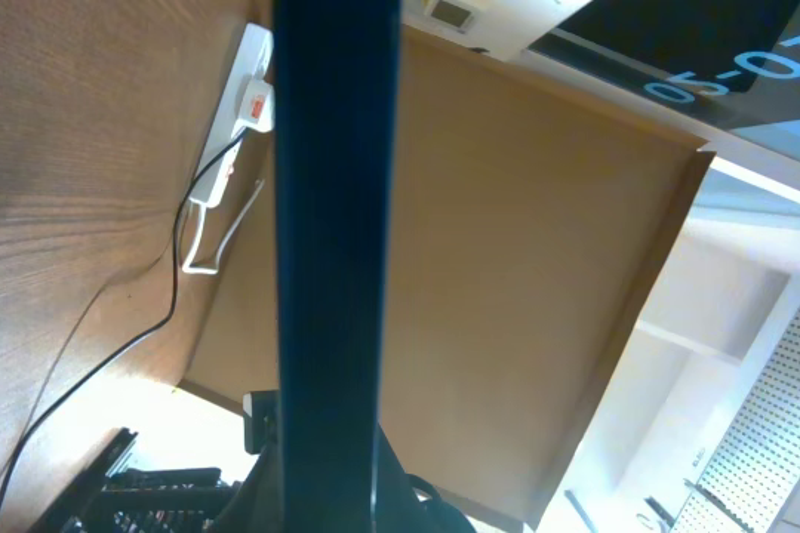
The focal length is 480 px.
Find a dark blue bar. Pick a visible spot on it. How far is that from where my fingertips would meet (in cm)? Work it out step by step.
Where the fingertips would meet: at (333, 437), depth ≈ 9.5 cm
Dark blue bar: at (335, 36), depth ≈ 5.0 cm
Ahead = object depth - fingertip depth = 5.0 - 9.5 = -4.5 cm
Right of the fingertips ≈ 0.1 cm
Down from the fingertips ≈ -5.8 cm
Distance = √(ahead² + right² + down²) = √((-4.5)² + 0.1² + (-5.8)²) = 7.3 cm
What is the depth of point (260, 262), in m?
0.948
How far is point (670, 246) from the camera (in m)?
0.899
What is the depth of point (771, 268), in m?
2.074
